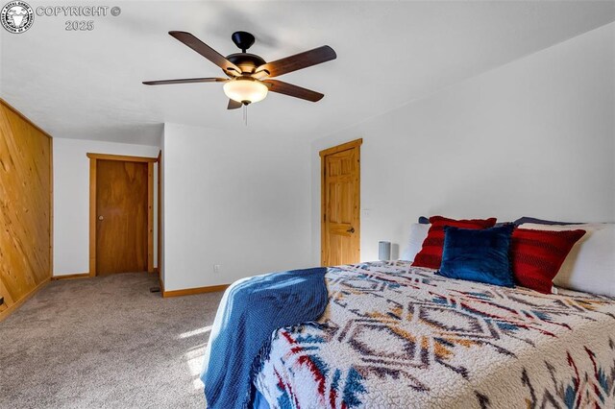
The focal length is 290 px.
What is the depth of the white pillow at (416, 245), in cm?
259.0
